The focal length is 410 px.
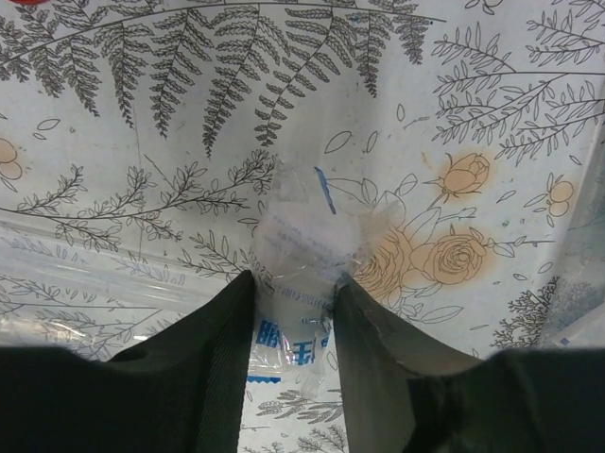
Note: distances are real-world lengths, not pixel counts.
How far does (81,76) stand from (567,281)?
8.92 inches

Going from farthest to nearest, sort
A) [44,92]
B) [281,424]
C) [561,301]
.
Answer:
[281,424]
[561,301]
[44,92]

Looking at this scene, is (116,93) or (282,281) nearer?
(282,281)

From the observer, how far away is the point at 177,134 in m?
0.15

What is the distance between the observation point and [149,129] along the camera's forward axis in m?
0.15

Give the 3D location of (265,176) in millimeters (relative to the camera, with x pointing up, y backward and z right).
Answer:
(20, -165, -15)

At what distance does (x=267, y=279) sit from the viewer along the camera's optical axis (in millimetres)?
128

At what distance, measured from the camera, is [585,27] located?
5.90 inches

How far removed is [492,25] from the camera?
0.15 meters

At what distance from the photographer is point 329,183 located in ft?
0.55

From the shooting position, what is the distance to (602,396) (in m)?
0.03

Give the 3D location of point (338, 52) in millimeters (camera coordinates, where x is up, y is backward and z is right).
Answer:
(63, -148, 13)

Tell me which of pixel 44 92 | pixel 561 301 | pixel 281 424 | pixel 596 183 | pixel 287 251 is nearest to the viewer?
pixel 287 251

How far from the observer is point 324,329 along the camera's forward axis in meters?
0.14

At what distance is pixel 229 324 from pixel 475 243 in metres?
0.13

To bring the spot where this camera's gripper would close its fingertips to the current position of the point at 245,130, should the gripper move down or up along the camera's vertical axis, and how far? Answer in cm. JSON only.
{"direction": "up", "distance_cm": 5.7}

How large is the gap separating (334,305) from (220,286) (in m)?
0.06

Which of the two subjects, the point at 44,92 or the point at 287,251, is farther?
the point at 44,92

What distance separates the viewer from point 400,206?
0.570 ft

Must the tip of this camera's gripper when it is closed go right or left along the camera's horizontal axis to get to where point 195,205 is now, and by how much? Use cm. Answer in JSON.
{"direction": "left", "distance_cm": 4.1}

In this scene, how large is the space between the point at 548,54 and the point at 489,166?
0.148 feet

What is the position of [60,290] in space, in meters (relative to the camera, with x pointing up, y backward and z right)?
(-0.029, -0.179, -0.108)

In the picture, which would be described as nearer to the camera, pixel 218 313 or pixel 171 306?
pixel 218 313

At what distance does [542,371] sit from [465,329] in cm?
18.6

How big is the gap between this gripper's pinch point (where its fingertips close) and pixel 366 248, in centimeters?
4.2

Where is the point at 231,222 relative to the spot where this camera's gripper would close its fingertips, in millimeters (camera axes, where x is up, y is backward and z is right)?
(22, -23, -27)
